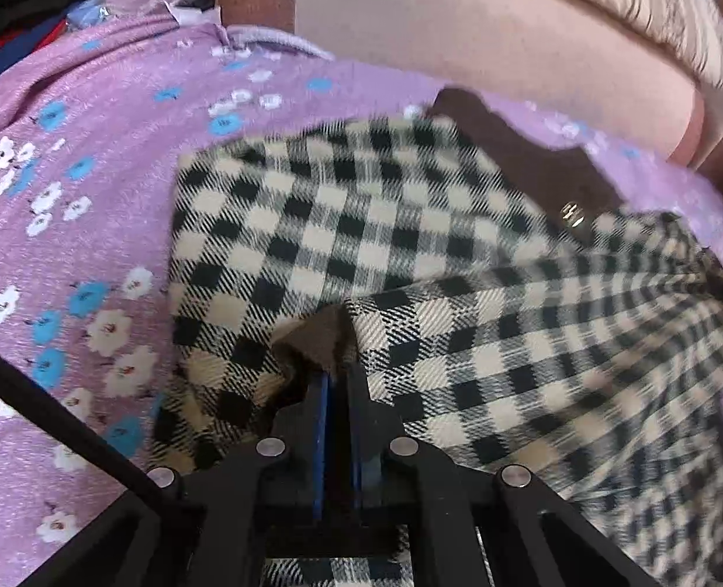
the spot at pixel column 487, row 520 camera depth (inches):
3
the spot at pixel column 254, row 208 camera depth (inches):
7
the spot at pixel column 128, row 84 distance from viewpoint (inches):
9
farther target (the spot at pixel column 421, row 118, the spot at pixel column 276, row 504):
spot at pixel column 421, row 118
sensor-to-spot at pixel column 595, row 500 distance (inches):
5
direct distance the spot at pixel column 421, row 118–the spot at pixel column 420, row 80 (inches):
7
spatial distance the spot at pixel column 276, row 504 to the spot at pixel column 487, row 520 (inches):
2
